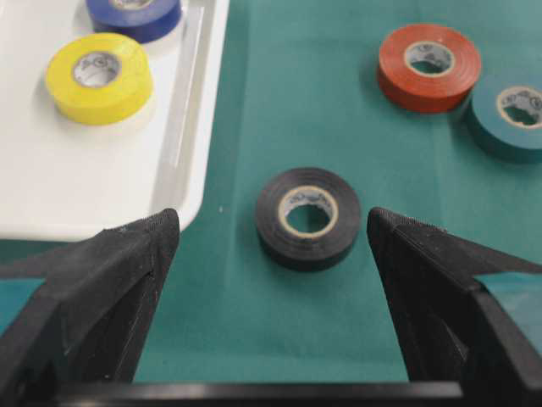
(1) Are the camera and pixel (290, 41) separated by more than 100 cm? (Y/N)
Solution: N
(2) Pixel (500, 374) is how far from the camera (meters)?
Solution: 0.087
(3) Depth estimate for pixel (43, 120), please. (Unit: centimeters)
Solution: 39.8
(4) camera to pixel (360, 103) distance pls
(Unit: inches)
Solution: 15.9
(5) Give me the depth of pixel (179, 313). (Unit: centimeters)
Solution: 32.4
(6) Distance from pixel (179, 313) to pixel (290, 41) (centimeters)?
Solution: 23.7
